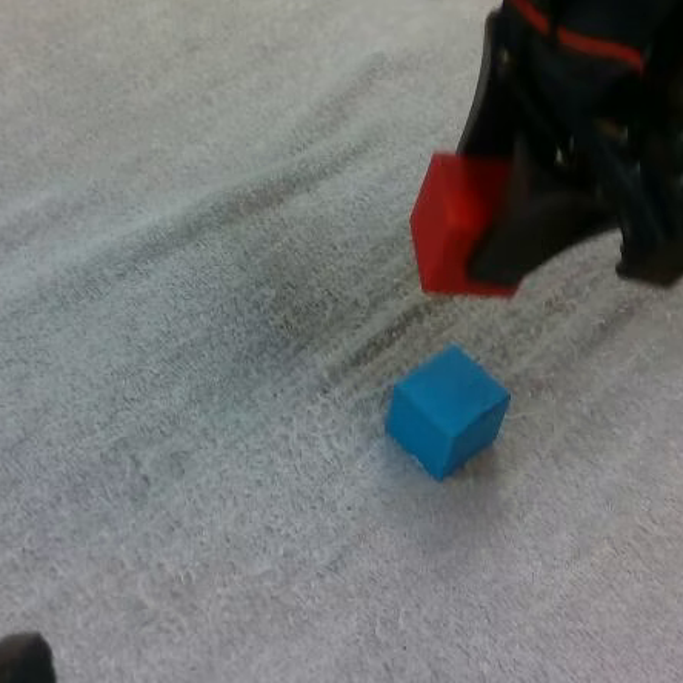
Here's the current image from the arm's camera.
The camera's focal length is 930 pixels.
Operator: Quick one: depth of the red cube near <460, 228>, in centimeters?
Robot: 35.7 cm.
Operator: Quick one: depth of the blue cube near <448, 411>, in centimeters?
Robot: 44.6 cm.
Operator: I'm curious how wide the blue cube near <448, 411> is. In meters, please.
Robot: 0.058 m.
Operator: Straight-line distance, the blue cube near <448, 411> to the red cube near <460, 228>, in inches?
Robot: 4.7 in.
